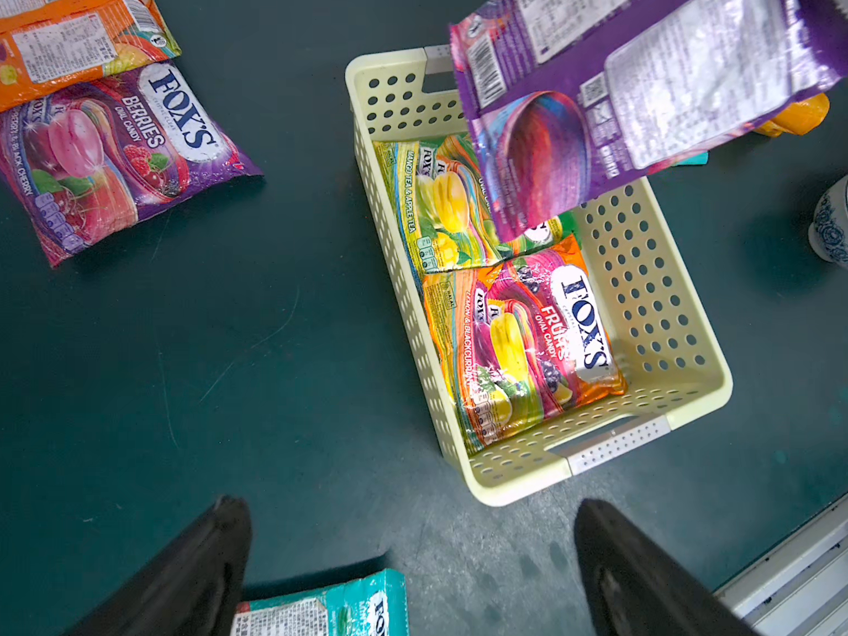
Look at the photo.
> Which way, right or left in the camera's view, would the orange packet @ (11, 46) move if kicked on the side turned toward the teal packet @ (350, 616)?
left
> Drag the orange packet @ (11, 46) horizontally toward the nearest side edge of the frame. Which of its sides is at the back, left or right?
right
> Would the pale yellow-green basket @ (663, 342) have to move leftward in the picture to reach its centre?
yes
